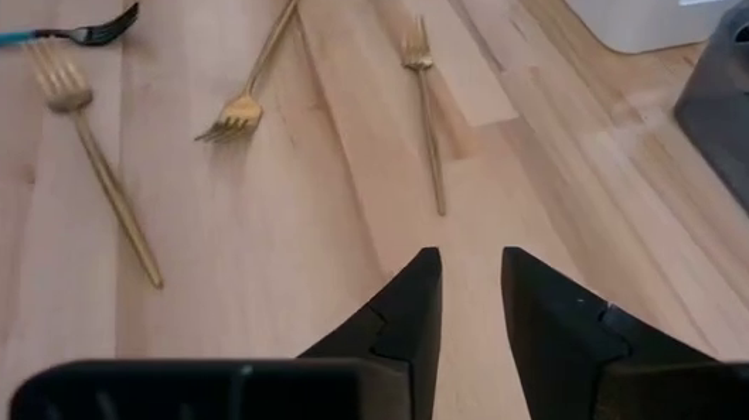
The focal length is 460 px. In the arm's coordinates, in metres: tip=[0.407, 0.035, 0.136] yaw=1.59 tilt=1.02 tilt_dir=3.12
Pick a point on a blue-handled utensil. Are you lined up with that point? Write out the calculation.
Blue-handled utensil: at (89, 36)
Spot straight below the gripper: (434, 406)
Offset right in the image ≈ -0.267 m
Offset up in the image ≈ 0.248 m
Image right, in the arm's axes = (cos(yaw), sin(yaw)) = (cos(1.59), sin(1.59)) = (-0.019, 1.000)
Image up, in the arm's axes = (-sin(yaw), cos(yaw)) = (-1.000, -0.019)
Move = offset right · image right + offset up · image up = -0.267 · (-0.019, 1.000) + 0.248 · (-1.000, -0.019) = (-0.243, -0.272) m
New position = tip + move = (0.407, 0.035) + (-0.243, -0.272) = (0.164, -0.237) m
Distance to move = √((-0.243)² + (-0.272)²) = 0.365 m
Lined up (within 0.02 m)? 0.365 ≥ 0.02, so no
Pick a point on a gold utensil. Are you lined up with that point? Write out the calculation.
Gold utensil: at (67, 91)
Spot straight below the gripper: (434, 406)
Offset right in the image ≈ -0.253 m
Offset up in the image ≈ 0.186 m
Image right, in the arm's axes = (cos(yaw), sin(yaw)) = (cos(1.59), sin(1.59)) = (-0.019, 1.000)
Image up, in the arm's axes = (-sin(yaw), cos(yaw)) = (-1.000, -0.019)
Move = offset right · image right + offset up · image up = -0.253 · (-0.019, 1.000) + 0.186 · (-1.000, -0.019) = (-0.181, -0.257) m
New position = tip + move = (0.407, 0.035) + (-0.181, -0.257) = (0.226, -0.222) m
Distance to move = √((-0.181)² + (-0.257)²) = 0.314 m
Lined up (within 0.02 m)? 0.314 ≥ 0.02, so no
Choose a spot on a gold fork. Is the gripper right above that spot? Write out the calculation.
Gold fork: at (416, 50)
Spot straight below the gripper: (434, 406)
Offset right in the image ≈ -0.018 m
Offset up in the image ≈ 0.271 m
Image right, in the arm's axes = (cos(yaw), sin(yaw)) = (cos(1.59), sin(1.59)) = (-0.019, 1.000)
Image up, in the arm's axes = (-sin(yaw), cos(yaw)) = (-1.000, -0.019)
Move = offset right · image right + offset up · image up = -0.018 · (-0.019, 1.000) + 0.271 · (-1.000, -0.019) = (-0.271, -0.023) m
New position = tip + move = (0.407, 0.035) + (-0.271, -0.023) = (0.136, 0.012) m
Distance to move = √((-0.271)² + (-0.023)²) = 0.272 m
Lined up (within 0.02 m)? 0.272 ≥ 0.02, so no
